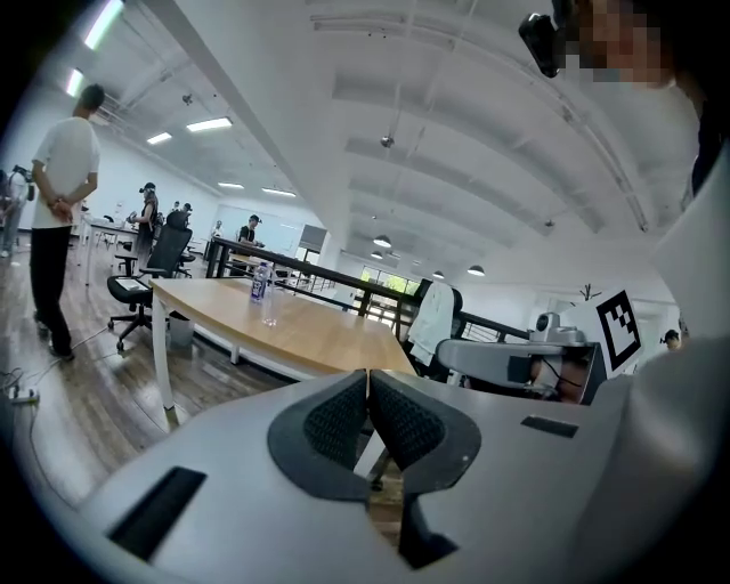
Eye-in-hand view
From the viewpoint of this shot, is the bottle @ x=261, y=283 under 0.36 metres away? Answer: No.
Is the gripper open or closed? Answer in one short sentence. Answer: The gripper looks closed, with its fingertips meeting or nearly meeting.
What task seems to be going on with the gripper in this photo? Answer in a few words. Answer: Unclear; it isn't holding anything
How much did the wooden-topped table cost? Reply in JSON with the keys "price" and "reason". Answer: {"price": null, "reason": "The price can't be told from the photo."}
